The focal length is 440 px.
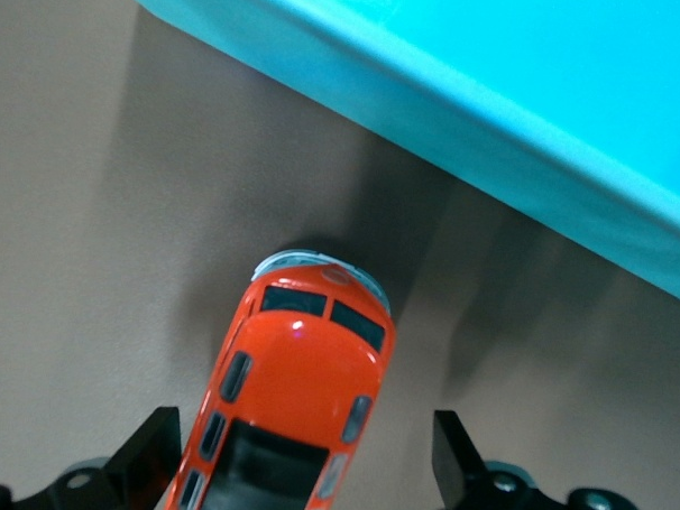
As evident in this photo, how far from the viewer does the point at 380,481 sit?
0.176m

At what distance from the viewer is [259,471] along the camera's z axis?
116 millimetres

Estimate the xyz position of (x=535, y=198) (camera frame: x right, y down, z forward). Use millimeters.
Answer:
(57, -16, 125)

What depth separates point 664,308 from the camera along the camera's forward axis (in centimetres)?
17.0

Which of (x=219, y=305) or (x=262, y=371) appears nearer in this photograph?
(x=262, y=371)

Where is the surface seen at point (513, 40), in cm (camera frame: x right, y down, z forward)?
(6.3, -7.8, 15.9)

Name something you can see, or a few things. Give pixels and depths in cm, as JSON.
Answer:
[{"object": "bus", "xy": [303, 373], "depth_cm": 11.6}]

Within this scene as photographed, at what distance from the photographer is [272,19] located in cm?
8.6

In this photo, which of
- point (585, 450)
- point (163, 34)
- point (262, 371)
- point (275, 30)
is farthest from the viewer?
point (585, 450)

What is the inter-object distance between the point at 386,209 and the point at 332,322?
60 mm

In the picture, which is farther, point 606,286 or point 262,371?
point 606,286

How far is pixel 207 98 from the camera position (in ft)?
0.515

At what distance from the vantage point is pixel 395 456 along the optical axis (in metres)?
0.175

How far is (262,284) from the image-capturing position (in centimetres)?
12.9

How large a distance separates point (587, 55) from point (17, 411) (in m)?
0.258

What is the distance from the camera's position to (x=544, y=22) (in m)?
0.158

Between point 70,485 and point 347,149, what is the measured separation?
0.424ft

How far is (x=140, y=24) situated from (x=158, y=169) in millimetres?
51
